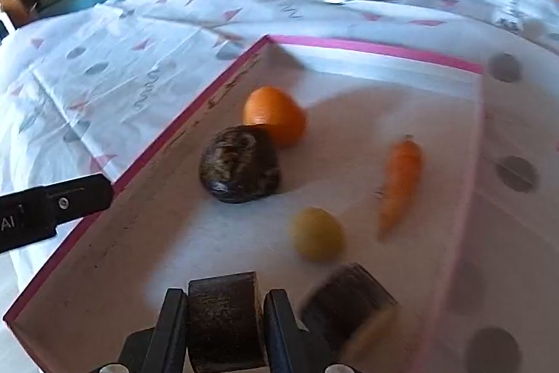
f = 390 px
Query: What's the grasp width for the large dark round fruit at (238, 168) (inches)?
Result: 1.8
Query: Tell me the width of the yellow-green fruit at (315, 230) in the real world. I need it in inches.
Result: 0.9
Query: How far away from the viewer does the carrot sit (inches)?
Result: 7.6
